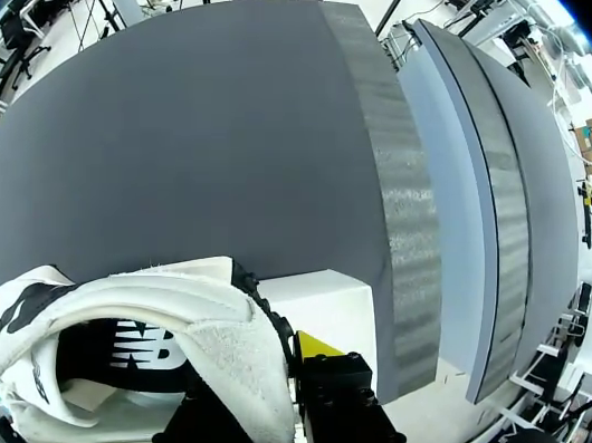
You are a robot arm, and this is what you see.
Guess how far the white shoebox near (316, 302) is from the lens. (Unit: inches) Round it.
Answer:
8 inches from the camera.
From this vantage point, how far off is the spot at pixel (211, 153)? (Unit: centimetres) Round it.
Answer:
Maybe 35 centimetres.
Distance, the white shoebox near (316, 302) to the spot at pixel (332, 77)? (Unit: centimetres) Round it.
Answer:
~41 centimetres
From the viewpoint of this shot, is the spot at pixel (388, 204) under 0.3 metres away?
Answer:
no
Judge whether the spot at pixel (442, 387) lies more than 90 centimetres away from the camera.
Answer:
yes
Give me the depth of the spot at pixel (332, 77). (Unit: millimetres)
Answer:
Around 396 millimetres.
